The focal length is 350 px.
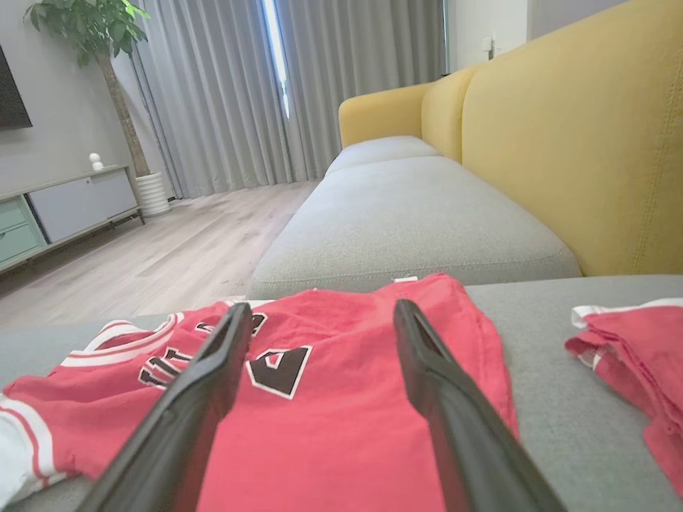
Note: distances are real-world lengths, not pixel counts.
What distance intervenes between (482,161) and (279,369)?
3.682 ft

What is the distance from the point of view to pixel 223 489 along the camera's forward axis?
185 mm

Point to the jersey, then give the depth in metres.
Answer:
(325, 427), 0.222 metres

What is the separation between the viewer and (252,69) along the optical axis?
340.9cm

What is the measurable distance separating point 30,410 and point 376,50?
143.34 inches

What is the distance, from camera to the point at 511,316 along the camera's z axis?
0.336 metres

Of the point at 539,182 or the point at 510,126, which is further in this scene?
the point at 510,126

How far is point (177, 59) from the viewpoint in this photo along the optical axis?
11.195 ft

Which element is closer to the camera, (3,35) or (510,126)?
(510,126)

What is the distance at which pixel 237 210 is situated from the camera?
2820 millimetres

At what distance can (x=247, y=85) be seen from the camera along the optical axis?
3.461 metres

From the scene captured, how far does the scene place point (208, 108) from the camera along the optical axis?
3.561m

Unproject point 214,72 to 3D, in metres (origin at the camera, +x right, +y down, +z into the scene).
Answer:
(-1.235, -1.780, 3.441)

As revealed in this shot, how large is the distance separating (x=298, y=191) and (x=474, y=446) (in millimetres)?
3178

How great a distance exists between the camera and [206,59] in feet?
11.168

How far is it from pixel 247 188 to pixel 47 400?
12.175ft

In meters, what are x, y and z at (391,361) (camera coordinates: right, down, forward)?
(0.039, 0.082, 0.269)

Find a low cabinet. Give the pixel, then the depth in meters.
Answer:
(5, 227), 1.769 meters

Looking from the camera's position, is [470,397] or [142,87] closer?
[470,397]
